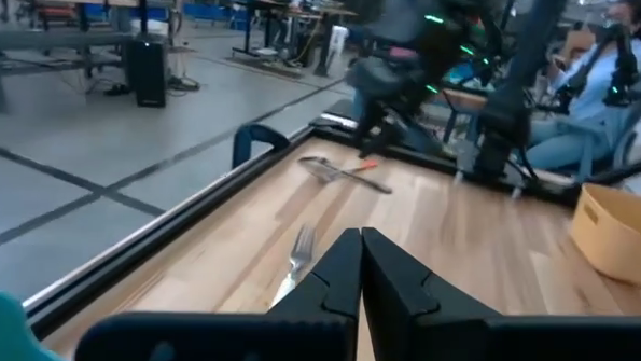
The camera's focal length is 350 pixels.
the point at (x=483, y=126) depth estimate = 0.64 meters
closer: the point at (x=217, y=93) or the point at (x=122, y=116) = the point at (x=122, y=116)
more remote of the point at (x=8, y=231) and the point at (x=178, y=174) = the point at (x=178, y=174)
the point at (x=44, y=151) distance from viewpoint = 2.27 meters
